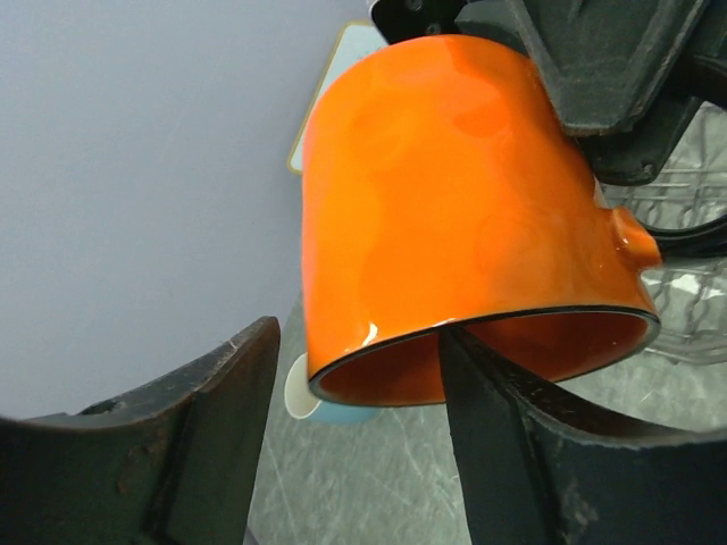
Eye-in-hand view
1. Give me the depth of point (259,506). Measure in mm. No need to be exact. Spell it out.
six hundred eighty-one millimetres
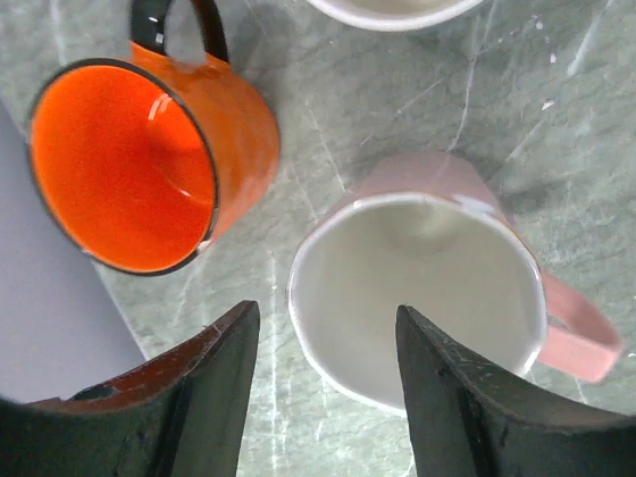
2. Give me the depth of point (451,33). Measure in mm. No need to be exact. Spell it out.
two hundred ten millimetres
